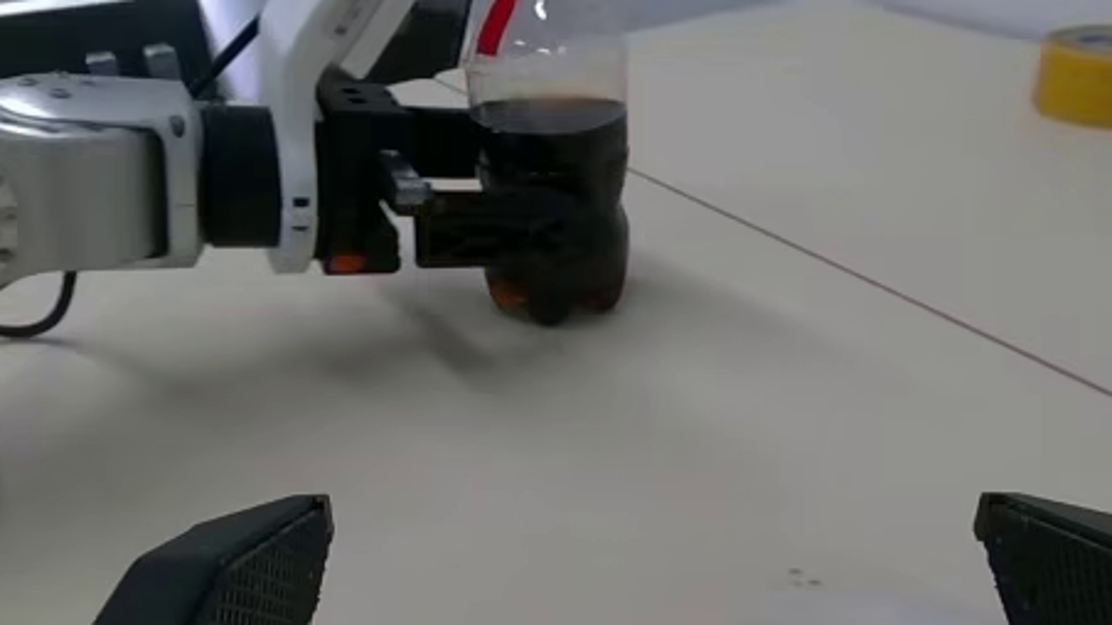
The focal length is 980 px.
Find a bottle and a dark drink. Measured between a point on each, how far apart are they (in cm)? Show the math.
Bottle: at (549, 57), depth ≈ 34.2 cm
Dark drink: at (564, 143), depth ≈ 35.7 cm
Difference in the image plane ≈ 2.7 cm
Depth difference = 35.7 − 34.2 = 1.5 cm
Distance = √(difference in the image plane² + depth difference²) = √(2.7² + 1.5²) = 3.1 cm
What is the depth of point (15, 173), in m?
0.302
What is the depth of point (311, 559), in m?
0.095
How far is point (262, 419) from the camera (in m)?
0.358
